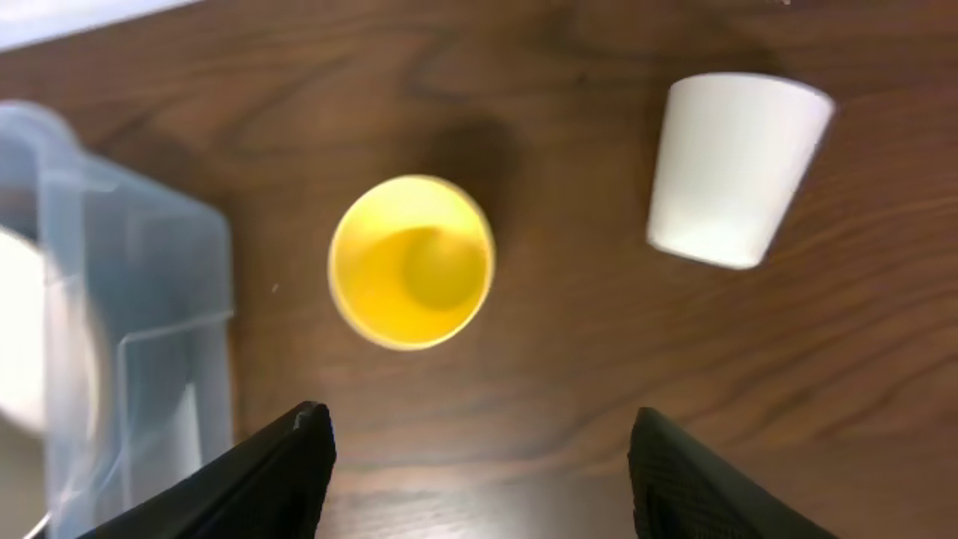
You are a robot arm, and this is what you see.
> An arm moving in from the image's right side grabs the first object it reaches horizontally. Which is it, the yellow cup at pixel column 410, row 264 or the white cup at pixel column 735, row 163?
The white cup
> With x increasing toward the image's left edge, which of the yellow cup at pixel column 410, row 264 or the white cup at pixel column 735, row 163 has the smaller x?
The white cup
